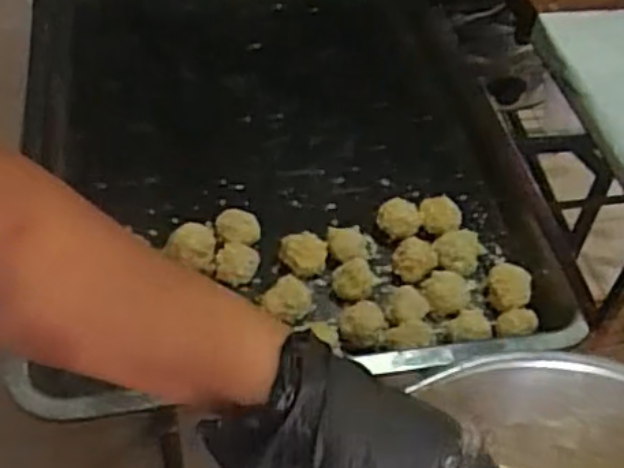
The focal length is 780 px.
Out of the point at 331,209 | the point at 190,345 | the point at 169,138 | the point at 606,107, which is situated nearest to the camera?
the point at 190,345

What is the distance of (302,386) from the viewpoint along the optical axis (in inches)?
11.93

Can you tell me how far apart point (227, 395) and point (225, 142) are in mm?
426

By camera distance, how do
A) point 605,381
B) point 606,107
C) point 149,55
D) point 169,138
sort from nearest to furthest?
point 605,381
point 606,107
point 169,138
point 149,55

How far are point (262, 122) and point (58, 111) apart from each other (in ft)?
0.59

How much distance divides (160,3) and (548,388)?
2.116 feet

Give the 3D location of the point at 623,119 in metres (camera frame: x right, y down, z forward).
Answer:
(0.211, -0.078, 0.522)

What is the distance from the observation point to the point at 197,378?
31.8 cm

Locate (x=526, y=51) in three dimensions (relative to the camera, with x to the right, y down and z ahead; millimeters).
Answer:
(324, -276, 1165)

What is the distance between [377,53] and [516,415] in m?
0.46

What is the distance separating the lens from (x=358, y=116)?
72.6cm

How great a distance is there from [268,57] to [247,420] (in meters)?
0.55

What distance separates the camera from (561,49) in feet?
1.85

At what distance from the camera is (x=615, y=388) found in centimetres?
42.1

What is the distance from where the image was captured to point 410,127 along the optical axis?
27.44 inches

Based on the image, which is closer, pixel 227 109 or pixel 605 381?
pixel 605 381

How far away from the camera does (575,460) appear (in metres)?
0.46

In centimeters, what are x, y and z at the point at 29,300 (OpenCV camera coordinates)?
(-11.2, 2.6, 31.6)

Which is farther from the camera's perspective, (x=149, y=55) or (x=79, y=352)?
(x=149, y=55)

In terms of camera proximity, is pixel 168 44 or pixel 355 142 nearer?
pixel 355 142

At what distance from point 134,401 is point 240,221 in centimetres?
17.6

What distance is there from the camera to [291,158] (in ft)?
2.29

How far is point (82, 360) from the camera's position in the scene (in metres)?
0.33
